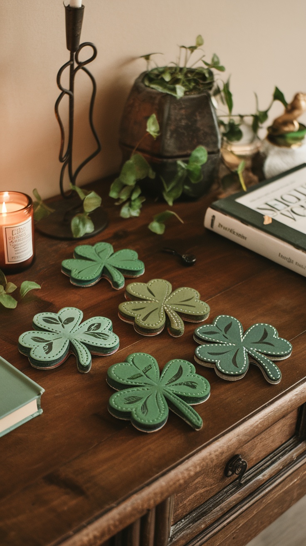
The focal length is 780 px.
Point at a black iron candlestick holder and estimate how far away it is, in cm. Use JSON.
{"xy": [66, 157], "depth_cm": 99.9}
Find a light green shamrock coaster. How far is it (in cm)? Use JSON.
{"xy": [155, 392], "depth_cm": 78.0}
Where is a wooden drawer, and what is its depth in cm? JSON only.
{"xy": [218, 466], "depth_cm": 82.8}
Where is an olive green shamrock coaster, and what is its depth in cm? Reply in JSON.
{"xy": [67, 339], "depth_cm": 82.9}
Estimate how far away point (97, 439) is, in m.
0.750
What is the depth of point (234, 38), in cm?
123.1
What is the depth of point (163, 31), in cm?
111.2
